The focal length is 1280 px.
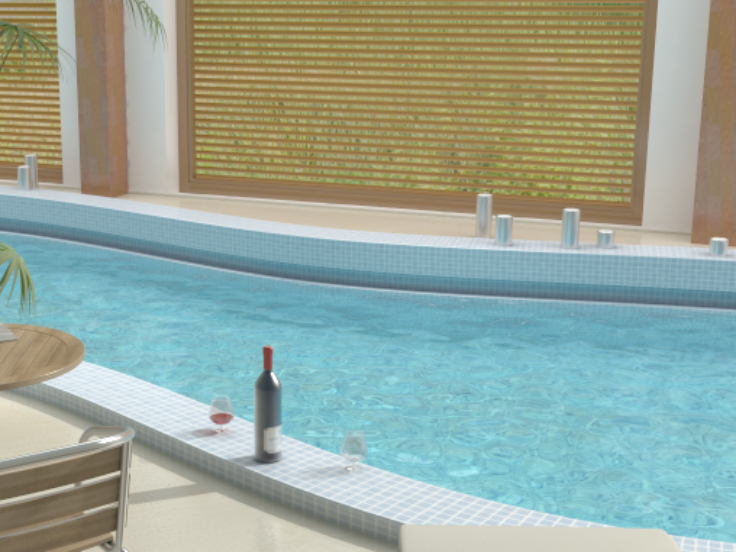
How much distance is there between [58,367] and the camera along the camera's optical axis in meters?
3.70

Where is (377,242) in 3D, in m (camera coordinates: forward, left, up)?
(8.77, -0.06, 0.23)

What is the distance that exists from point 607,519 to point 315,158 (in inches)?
246

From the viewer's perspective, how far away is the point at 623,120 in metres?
10.0

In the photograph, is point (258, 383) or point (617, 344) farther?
point (617, 344)

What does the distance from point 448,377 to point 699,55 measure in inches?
144

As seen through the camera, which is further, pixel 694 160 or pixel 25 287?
pixel 694 160

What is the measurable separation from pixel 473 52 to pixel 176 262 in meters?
2.90

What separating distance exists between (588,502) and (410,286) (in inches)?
145

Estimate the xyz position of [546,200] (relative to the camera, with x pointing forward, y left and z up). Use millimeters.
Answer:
(10404, -1412, 596)

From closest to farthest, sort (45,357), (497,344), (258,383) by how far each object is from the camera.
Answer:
1. (45,357)
2. (258,383)
3. (497,344)

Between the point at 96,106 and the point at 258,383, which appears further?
the point at 96,106

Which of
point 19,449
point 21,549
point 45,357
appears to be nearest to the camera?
point 21,549

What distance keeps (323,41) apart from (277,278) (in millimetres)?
2543

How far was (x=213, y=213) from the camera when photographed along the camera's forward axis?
9.75 m

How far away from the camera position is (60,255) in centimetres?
978

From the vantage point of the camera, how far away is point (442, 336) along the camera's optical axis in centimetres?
773

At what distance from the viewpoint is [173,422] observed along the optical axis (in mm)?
5148

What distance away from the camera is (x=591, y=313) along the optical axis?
27.4 ft

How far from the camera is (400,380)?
22.6 feet

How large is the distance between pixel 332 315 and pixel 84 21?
3966 millimetres

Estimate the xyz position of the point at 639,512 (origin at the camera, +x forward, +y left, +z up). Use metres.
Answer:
(5.25, -1.08, -0.95)

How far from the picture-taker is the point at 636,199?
9.87m
